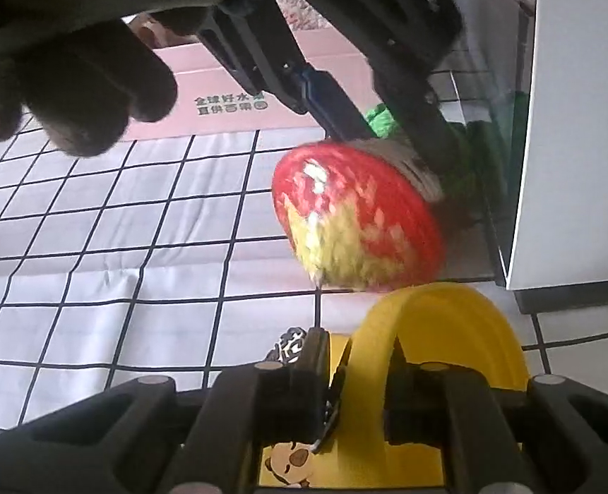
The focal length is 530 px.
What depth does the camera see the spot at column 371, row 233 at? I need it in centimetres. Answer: It's about 21.1 centimetres away.
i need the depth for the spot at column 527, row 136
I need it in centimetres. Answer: Looks like 14.4 centimetres.
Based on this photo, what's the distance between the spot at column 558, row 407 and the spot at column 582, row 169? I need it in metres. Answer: My estimate is 0.103 metres.
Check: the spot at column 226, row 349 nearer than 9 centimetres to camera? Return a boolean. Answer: false
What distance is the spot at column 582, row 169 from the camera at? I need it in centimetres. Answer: It's roughly 15.0 centimetres from the lens.
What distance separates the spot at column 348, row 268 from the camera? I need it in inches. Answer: It's roughly 8.6 inches from the lens.
